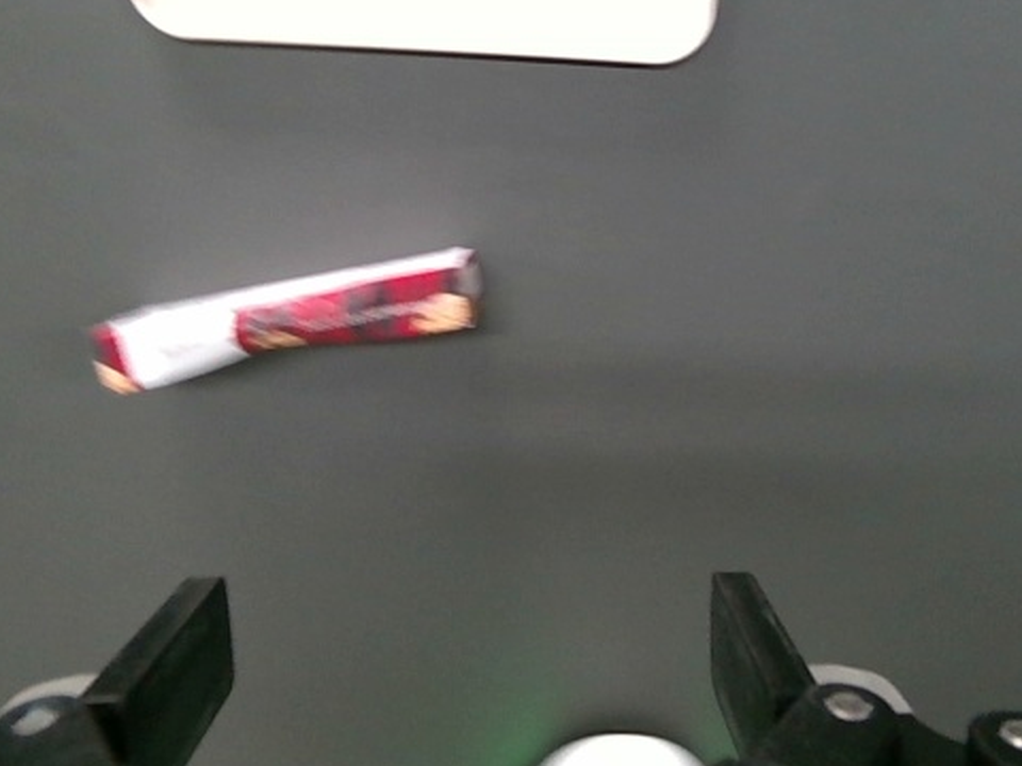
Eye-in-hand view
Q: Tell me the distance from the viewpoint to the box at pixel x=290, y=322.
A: about 50.0 cm
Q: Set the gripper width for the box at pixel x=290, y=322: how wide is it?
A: about 4.3 cm
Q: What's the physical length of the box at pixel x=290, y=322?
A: about 24.3 cm
